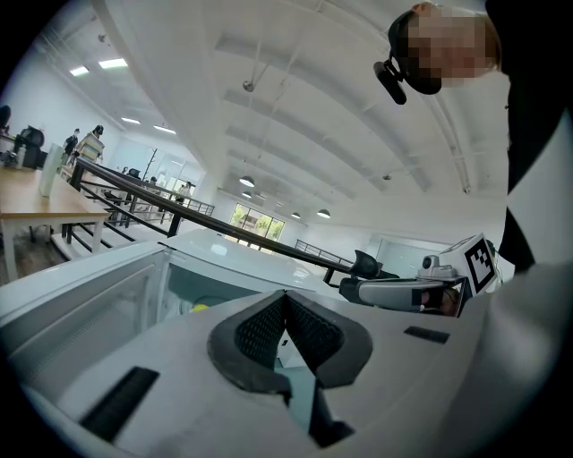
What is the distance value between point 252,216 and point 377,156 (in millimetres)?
5186

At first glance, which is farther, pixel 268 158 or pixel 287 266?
pixel 268 158

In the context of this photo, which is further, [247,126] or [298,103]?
[247,126]

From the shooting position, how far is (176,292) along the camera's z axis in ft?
1.027

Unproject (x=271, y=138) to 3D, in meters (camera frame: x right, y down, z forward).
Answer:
(-0.422, -2.807, 3.725)

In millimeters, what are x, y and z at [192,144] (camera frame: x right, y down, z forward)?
(-2251, -2040, 2576)

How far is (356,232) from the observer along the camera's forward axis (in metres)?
5.848

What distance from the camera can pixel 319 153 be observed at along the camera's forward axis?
3.787m

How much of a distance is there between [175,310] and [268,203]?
19.875 ft

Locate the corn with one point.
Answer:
[199, 307]

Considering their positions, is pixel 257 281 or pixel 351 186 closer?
pixel 257 281

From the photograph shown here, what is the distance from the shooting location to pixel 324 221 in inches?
252.19

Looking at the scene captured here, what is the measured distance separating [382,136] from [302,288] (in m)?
3.735

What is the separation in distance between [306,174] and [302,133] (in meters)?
1.955

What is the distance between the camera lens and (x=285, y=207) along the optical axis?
20.680 feet

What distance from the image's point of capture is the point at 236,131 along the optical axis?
373.4 centimetres

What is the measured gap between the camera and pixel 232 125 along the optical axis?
3.464m

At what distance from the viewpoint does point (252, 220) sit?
19.722 feet
